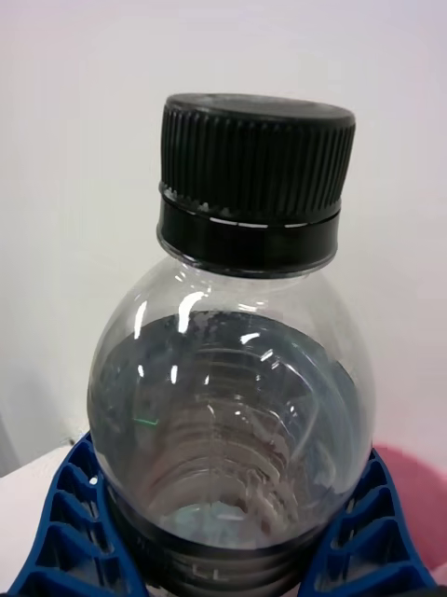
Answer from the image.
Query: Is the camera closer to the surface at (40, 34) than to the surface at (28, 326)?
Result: yep
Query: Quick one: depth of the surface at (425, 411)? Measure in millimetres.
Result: 325
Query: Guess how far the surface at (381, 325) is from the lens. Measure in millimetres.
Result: 332
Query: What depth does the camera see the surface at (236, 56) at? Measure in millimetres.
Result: 366
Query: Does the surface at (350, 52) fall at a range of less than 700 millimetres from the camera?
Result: yep
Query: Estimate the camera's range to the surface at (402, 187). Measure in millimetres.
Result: 296
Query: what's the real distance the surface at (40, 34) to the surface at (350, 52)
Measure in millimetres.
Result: 524
